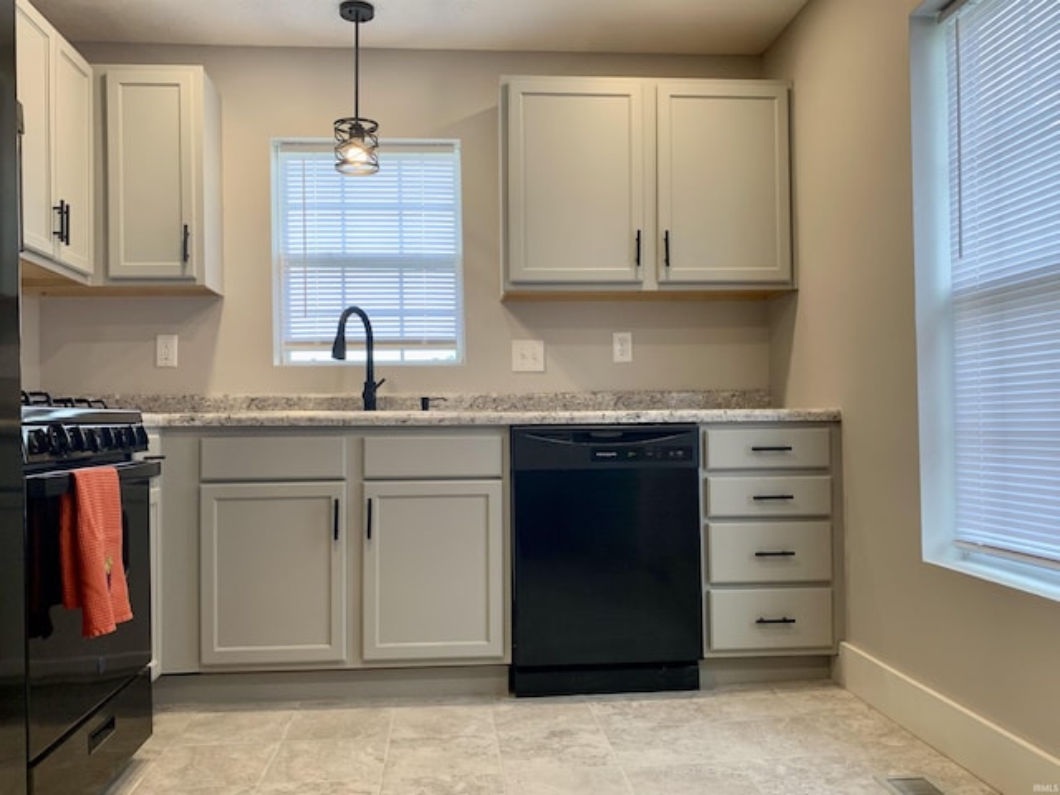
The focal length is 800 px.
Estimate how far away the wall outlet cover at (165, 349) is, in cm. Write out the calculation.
Edge pixels: (166, 334), (166, 368)
Physical span ≈ 12.9 cm
Span in pixels = 368 - 334 = 34 px
Distance = focal length × physical span / span in pixels = 800 × 12.9 / 34 = 303.5 cm
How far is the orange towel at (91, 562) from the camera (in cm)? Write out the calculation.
Edge pixels: (84, 467), (100, 636)
Physical span ≈ 34.5 cm
Span in pixels = √((100 - 84)² + (636 - 467)²) = 170 px
Distance = focal length × physical span / span in pixels = 800 × 34.5 / 170 = 162.4 cm
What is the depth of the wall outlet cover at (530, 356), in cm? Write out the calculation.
Edge pixels: (511, 356), (545, 356)
Physical span ≈ 13.4 cm
Span in pixels = 545 - 511 = 34 px
Distance = focal length × physical span / span in pixels = 800 × 13.4 / 34 = 315.3 cm
